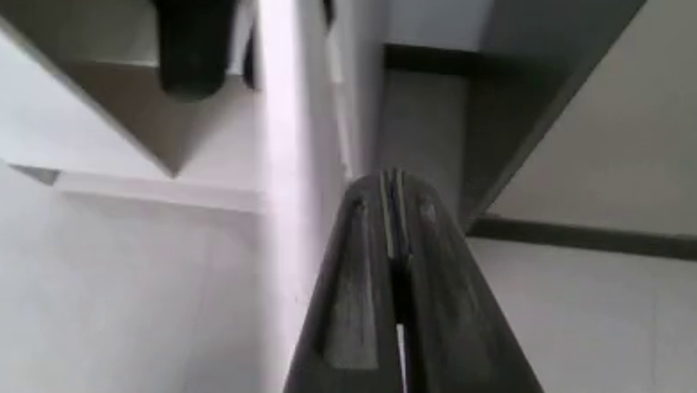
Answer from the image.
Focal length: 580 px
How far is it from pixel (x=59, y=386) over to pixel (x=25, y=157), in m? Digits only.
0.41
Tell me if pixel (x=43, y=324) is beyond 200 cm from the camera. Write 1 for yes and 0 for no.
0
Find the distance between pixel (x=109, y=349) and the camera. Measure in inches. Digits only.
40
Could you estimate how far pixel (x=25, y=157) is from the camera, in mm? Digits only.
900
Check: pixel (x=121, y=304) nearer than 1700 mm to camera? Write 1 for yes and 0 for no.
1
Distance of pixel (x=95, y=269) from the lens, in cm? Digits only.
104
